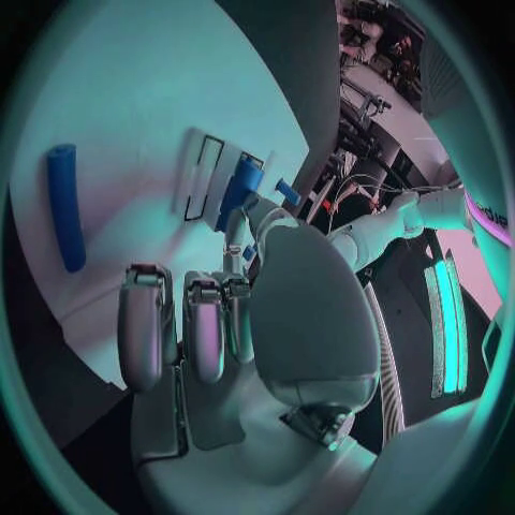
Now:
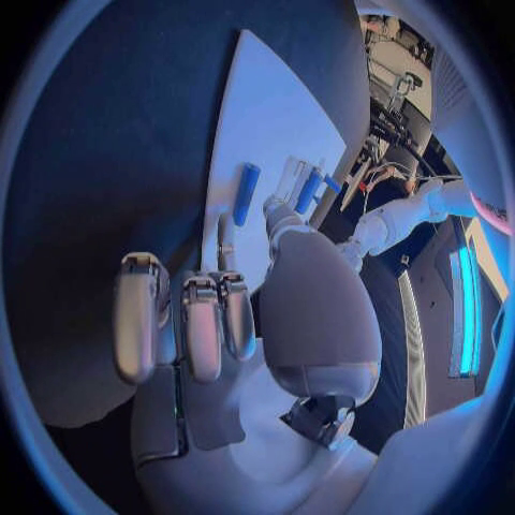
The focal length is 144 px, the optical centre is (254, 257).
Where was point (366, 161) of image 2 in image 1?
[331, 179]
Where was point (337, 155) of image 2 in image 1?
[297, 157]
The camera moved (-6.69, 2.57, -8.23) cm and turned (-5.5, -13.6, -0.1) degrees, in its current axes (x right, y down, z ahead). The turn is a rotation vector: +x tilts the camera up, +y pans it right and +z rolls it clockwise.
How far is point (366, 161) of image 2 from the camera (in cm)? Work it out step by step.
Match in image 1: (331, 179)
Lens distortion: too large to triangulate
Depth ≈ 116.2 cm
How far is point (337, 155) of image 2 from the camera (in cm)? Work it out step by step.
Match in image 1: (297, 157)
Lens distortion: too large to triangulate
Depth ≈ 29.2 cm
